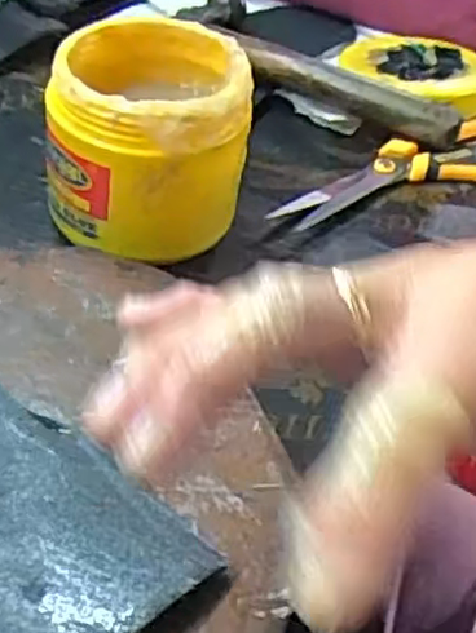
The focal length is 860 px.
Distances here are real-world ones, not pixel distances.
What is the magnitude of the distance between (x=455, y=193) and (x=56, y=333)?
0.257 metres

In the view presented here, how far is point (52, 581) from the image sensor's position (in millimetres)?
264

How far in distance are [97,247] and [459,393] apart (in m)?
0.258

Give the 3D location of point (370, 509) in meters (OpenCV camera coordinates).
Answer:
(0.026, 0.038, 0.172)

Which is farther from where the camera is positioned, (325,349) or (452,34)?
(452,34)

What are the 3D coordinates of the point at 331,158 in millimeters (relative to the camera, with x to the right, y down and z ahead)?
(53, -91, 523)

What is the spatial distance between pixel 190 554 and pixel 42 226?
0.222 m

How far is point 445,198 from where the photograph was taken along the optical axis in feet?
1.652

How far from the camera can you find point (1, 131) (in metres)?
0.494

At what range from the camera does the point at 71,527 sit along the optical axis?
0.915 ft

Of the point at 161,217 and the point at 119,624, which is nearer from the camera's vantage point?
the point at 119,624

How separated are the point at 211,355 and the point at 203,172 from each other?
0.702 ft

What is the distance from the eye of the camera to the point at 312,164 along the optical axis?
51.5 centimetres

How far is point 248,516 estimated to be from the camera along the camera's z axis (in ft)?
0.999

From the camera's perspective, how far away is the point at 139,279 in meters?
0.390

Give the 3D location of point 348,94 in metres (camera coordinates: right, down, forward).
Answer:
(0.062, -0.127, 0.525)

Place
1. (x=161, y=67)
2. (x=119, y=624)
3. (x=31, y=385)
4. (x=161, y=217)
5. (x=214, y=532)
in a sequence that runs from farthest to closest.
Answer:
(x=161, y=67) → (x=161, y=217) → (x=31, y=385) → (x=214, y=532) → (x=119, y=624)

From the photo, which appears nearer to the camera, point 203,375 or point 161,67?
point 203,375

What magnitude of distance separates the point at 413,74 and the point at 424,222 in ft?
0.362

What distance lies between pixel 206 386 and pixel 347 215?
0.302m

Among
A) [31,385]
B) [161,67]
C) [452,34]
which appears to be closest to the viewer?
[31,385]

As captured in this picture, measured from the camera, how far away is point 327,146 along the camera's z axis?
1.738 ft

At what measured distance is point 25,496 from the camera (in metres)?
0.286
